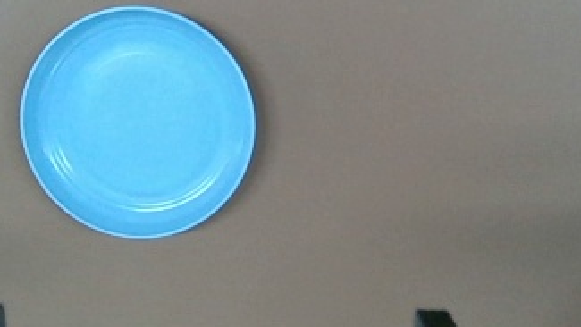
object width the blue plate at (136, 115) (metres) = 0.200
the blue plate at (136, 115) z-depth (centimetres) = 59.9
